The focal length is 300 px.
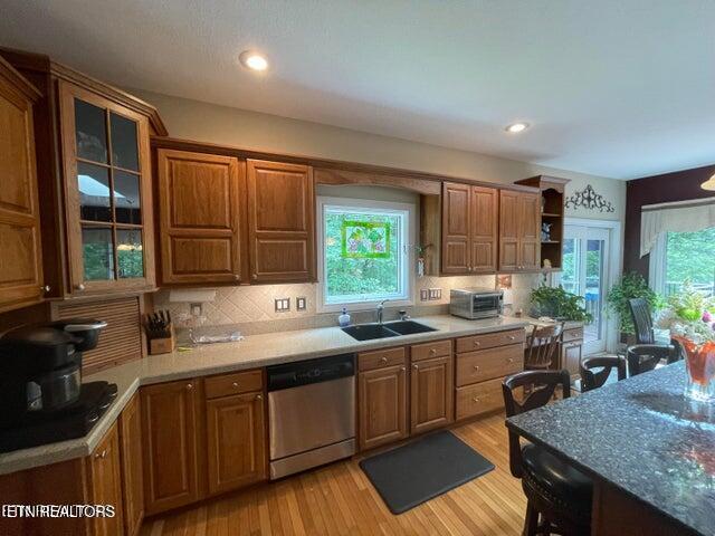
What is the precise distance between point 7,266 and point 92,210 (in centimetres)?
45

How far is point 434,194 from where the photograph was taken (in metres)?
2.87

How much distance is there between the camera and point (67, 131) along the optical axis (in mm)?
1441

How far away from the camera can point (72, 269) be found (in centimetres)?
146

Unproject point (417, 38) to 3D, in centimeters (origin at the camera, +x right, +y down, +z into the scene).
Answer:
(31, -118, 155)

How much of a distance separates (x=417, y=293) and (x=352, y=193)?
121cm

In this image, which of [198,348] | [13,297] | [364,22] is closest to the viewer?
[13,297]

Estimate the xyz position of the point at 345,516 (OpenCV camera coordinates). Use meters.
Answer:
(-0.07, 1.48, 1.79)

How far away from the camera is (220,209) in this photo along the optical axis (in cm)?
202

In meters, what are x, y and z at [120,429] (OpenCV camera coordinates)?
(-1.14, 0.78, 1.44)

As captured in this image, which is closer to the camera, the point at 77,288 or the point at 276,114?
the point at 77,288

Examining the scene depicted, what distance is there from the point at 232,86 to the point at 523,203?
2986 millimetres

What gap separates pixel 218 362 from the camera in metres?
1.83

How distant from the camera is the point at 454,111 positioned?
235 cm

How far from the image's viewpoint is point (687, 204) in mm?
3879

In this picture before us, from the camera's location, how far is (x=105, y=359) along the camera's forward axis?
1744 millimetres

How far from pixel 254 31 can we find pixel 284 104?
0.75 meters

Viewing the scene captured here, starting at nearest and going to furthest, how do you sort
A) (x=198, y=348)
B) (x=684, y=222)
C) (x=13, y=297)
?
1. (x=13, y=297)
2. (x=198, y=348)
3. (x=684, y=222)

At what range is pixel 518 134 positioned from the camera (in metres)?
2.82

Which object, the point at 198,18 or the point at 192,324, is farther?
the point at 192,324

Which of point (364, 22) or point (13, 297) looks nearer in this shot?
point (13, 297)

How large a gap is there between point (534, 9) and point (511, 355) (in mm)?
2584

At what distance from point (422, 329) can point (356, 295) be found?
70 centimetres
